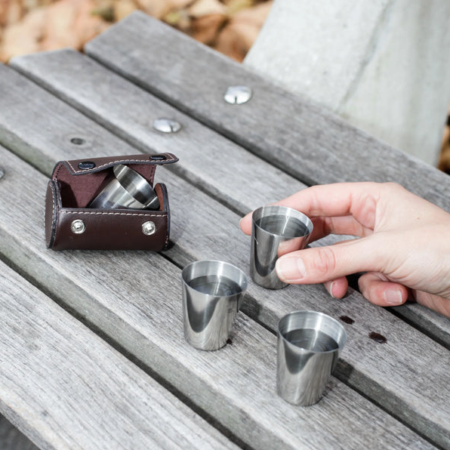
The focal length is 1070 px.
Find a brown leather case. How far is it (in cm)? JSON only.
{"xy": [100, 220], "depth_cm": 65.8}
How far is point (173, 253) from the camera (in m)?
0.694
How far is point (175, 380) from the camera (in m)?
0.611
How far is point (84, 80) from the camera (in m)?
0.880
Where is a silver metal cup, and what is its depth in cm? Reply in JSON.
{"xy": [306, 355], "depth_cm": 56.4}
